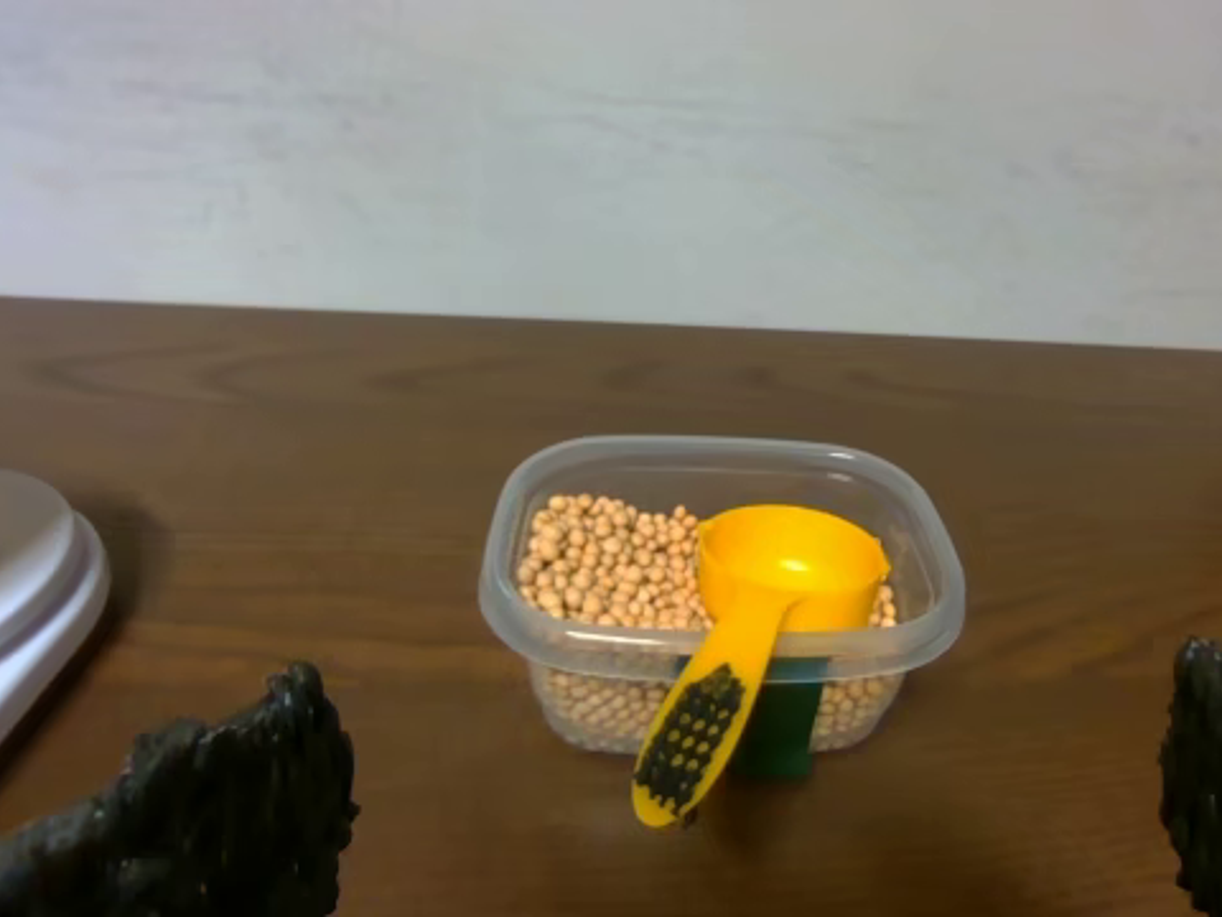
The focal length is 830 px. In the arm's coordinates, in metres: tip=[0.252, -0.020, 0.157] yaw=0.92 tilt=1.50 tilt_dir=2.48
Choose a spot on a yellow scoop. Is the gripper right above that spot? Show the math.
Yellow scoop: at (793, 564)
Where the gripper would land: below the picture
Error right in the picture ≈ 0.026 m
Error up in the picture ≈ 0.178 m
Picture right, in the arm's axes = (cos(yaw), sin(yaw)) = (cos(0.92), sin(0.92)) = (0.606, 0.796)
Picture up, in the arm's axes = (-sin(yaw), cos(yaw)) = (-0.796, 0.606)
Move = error right * picture right + error up * picture up = 0.026 * (0.606, 0.796) + 0.178 * (-0.796, 0.606) = (-0.126, 0.129) m
Target = tip + move = (0.252, -0.020) + (-0.126, 0.129) = (0.126, 0.109) m
Length of the move = sqrt((-0.126)^2 + 0.129^2) = 0.180 m
Lined up (within 0.02 m)? 0.180 >= 0.02, so no
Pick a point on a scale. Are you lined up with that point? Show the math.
Scale: at (19, 556)
Where the gripper would land: below the picture
Error right in the picture ≈ -0.249 m
Error up in the picture ≈ 0.169 m
Picture right, in the arm's axes = (cos(yaw), sin(yaw)) = (cos(0.92), sin(0.92)) = (0.606, 0.796)
Picture up, in the arm's axes = (-sin(yaw), cos(yaw)) = (-0.796, 0.606)
Move = error right * picture right + error up * picture up = -0.249 * (0.606, 0.796) + 0.169 * (-0.796, 0.606) = (-0.285, -0.096) m
Target = tip + move = (0.252, -0.020) + (-0.285, -0.096) = (-0.033, -0.116) m
Length of the move = sqrt((-0.285)^2 + (-0.096)^2) = 0.301 m
Lined up (within 0.02 m)? 0.301 >= 0.02, so no
